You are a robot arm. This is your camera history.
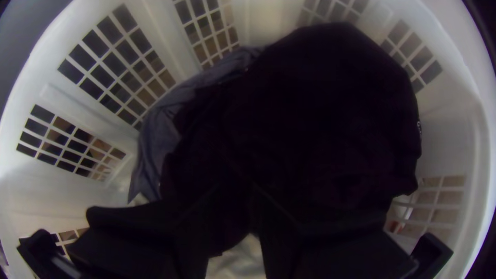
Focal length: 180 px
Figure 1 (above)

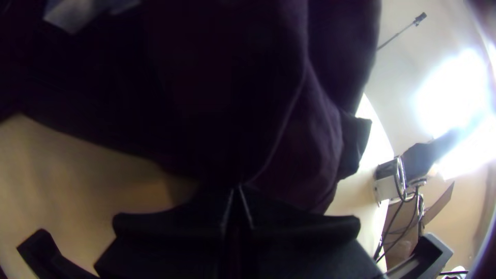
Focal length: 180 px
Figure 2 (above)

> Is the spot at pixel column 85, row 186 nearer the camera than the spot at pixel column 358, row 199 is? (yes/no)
yes
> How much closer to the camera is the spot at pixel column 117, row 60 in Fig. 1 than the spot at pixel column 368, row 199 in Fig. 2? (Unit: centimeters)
9.0 cm
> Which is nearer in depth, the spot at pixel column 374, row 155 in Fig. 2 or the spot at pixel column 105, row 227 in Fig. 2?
the spot at pixel column 105, row 227 in Fig. 2
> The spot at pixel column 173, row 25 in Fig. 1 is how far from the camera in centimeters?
17.7 cm
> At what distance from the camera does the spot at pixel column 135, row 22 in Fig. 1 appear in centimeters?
13.9 cm
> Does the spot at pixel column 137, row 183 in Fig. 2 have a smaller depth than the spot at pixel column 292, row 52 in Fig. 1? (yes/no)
yes
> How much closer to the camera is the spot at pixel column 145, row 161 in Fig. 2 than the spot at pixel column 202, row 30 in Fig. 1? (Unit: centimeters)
9.7 cm
